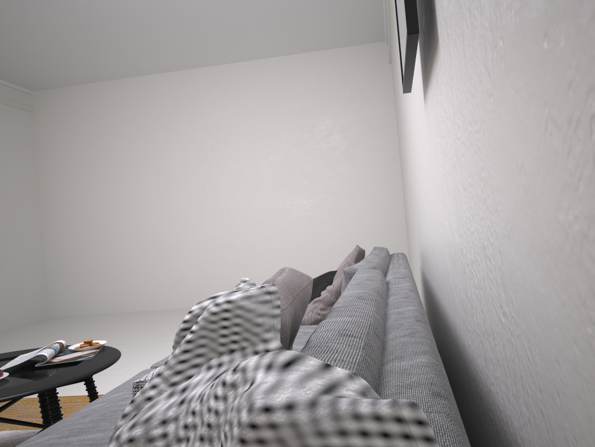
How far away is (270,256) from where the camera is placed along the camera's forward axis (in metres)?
6.82

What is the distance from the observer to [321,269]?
6.72m

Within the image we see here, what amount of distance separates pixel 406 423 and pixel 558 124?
10.8 inches

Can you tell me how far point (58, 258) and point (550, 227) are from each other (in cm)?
785

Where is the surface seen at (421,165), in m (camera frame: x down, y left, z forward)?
(-0.26, -0.45, 2.24)

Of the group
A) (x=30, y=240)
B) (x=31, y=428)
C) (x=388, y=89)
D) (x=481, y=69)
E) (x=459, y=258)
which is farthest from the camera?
(x=30, y=240)

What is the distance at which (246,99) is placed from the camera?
685 centimetres

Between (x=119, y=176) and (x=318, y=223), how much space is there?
285 cm

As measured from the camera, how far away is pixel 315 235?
6728 millimetres

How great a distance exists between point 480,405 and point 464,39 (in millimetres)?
705

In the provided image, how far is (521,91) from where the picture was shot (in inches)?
20.4

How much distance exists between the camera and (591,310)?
1.25 ft

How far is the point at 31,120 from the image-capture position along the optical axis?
287 inches

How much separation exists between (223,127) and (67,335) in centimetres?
318

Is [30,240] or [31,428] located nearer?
[31,428]

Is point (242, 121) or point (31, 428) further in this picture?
point (242, 121)

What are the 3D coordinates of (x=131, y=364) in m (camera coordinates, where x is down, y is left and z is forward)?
(1.08, 1.44, 3.98)

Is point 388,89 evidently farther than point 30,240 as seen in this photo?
No

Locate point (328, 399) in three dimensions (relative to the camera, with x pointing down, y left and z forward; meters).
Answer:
(0.15, -0.01, 0.45)

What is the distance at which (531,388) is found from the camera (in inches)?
23.2

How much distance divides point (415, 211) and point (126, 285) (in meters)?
5.08

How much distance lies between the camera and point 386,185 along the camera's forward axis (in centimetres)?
659

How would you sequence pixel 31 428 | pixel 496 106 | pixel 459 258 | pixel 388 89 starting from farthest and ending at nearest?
pixel 388 89 → pixel 31 428 → pixel 459 258 → pixel 496 106
